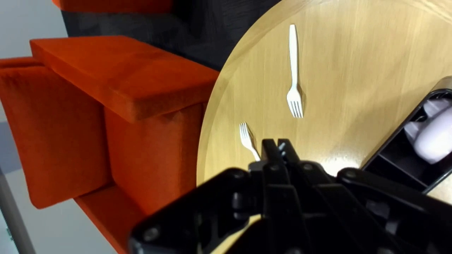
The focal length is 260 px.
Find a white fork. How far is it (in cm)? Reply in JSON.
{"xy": [294, 97], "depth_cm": 44.8}
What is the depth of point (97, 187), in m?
1.41
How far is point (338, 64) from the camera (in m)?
0.40
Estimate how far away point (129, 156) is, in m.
1.22
